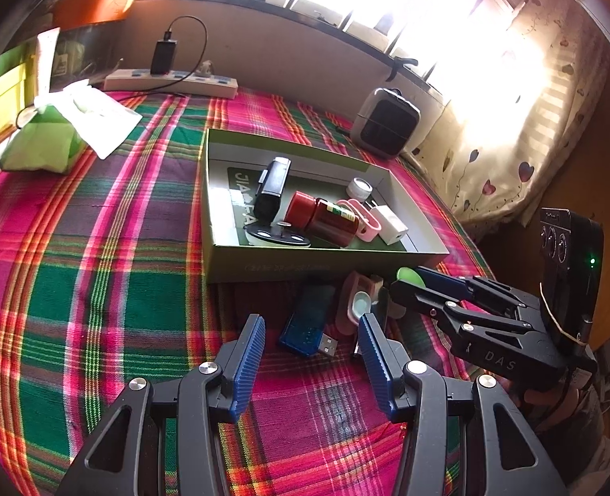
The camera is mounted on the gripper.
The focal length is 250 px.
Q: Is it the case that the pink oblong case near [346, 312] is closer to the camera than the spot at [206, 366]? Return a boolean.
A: False
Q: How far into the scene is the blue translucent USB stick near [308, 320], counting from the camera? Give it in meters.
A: 0.14
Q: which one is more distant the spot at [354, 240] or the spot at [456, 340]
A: spot at [354, 240]
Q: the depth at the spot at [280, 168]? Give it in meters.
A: 0.21
